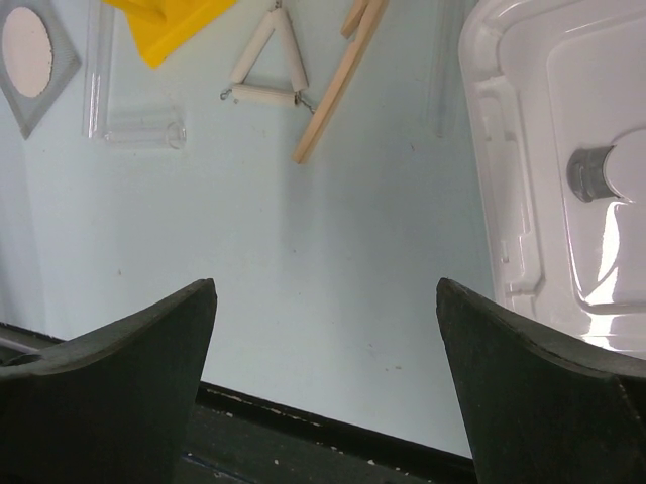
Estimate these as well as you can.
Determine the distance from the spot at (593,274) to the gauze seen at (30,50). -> 536 millimetres
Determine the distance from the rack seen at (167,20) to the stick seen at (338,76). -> 157 millimetres
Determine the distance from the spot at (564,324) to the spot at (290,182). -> 202 millimetres
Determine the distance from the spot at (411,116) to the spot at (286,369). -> 219 millimetres
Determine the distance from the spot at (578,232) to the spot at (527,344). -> 167 millimetres
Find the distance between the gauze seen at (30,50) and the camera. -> 402 millimetres
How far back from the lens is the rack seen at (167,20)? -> 308 millimetres
